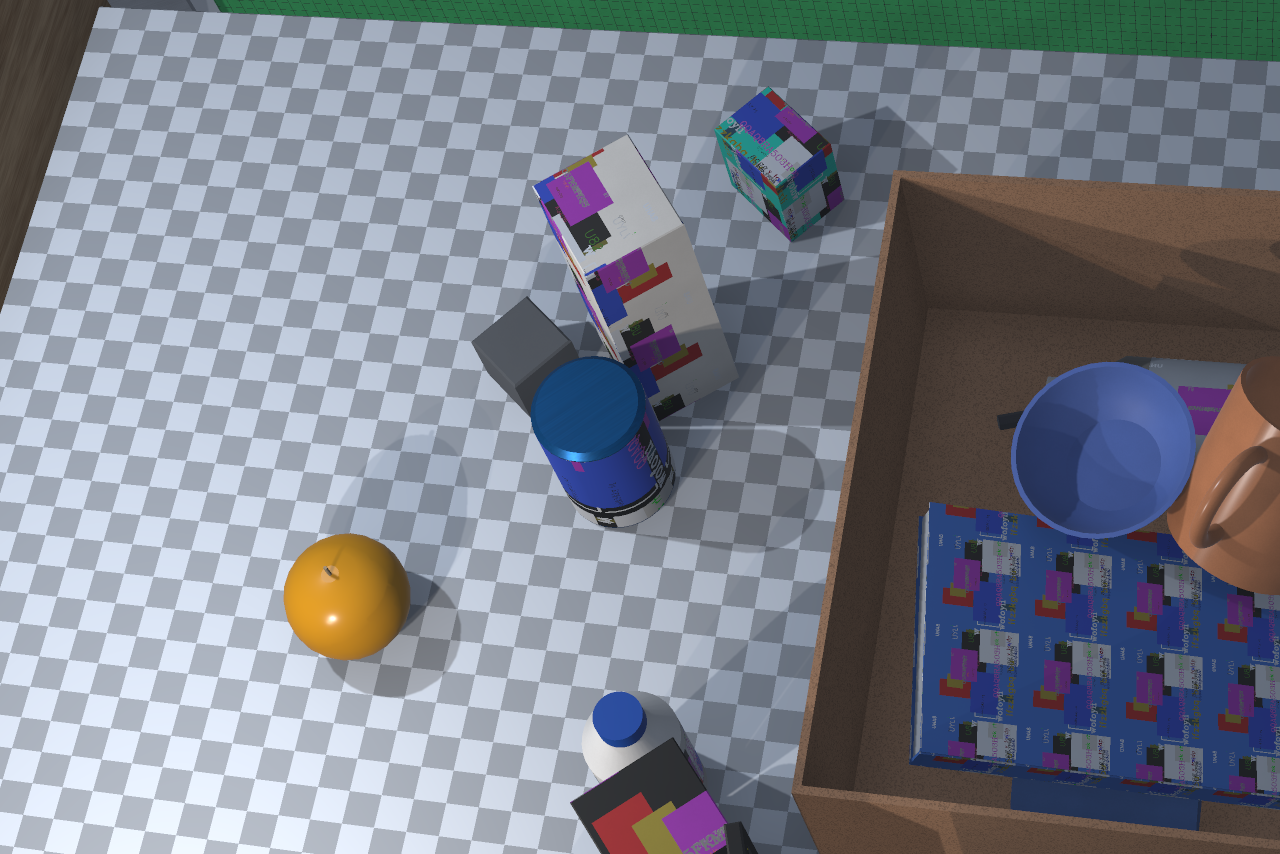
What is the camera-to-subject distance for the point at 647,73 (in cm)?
189.2

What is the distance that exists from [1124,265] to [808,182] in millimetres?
227

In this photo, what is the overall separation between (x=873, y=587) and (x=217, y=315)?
534 millimetres

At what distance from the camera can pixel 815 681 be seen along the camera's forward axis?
1480mm

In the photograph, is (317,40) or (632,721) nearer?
(632,721)

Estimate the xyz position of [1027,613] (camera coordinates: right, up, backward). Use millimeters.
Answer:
(222, -107, -1515)

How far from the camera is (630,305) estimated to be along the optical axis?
1634 mm

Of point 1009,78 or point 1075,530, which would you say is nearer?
point 1075,530

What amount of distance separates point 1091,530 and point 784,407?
11.47 inches

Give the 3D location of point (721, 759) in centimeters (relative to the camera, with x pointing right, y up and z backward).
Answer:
(5.1, -20.8, -165.2)

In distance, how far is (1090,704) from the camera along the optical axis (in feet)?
4.920

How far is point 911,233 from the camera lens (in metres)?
1.670

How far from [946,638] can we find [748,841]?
338mm

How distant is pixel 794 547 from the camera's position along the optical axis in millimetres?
1706

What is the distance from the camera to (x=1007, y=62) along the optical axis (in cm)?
183.6

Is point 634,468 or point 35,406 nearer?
point 634,468

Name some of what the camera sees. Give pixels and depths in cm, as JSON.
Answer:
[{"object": "cube", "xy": [523, 351], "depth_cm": 175.3}, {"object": "box", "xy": [780, 163], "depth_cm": 174.9}]

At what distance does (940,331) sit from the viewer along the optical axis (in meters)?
1.751
